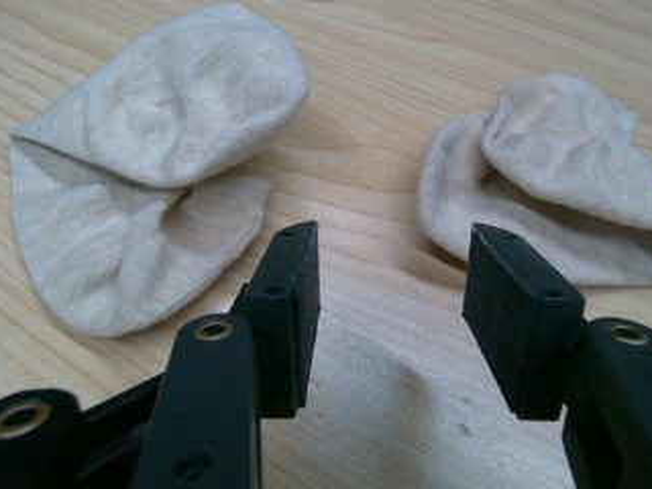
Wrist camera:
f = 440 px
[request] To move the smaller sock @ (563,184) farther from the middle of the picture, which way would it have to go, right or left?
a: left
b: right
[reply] b
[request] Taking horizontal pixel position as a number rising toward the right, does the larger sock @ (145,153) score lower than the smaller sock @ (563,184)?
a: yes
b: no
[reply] a
